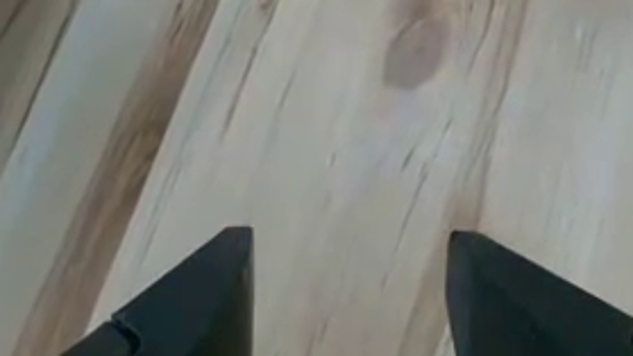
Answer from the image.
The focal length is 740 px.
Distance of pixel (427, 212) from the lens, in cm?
22.0
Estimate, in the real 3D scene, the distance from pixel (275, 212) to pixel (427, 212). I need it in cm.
4.5
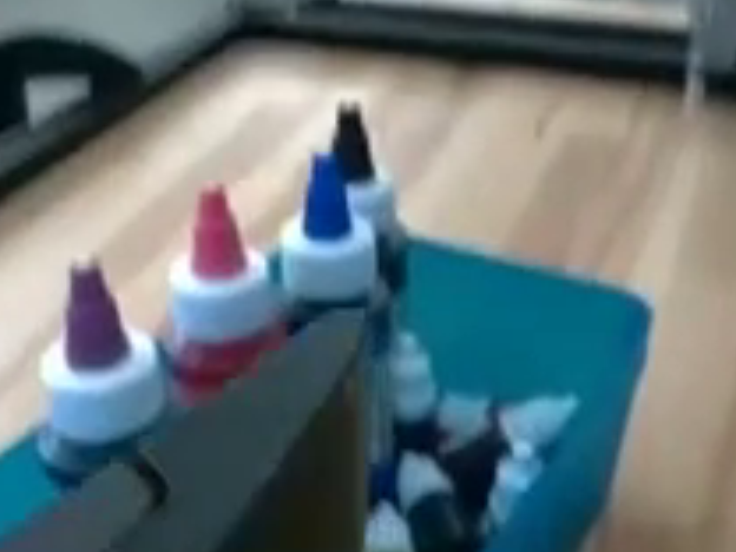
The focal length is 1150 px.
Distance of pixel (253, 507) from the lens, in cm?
7.0
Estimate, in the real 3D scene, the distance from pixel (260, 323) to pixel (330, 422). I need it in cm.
23.0
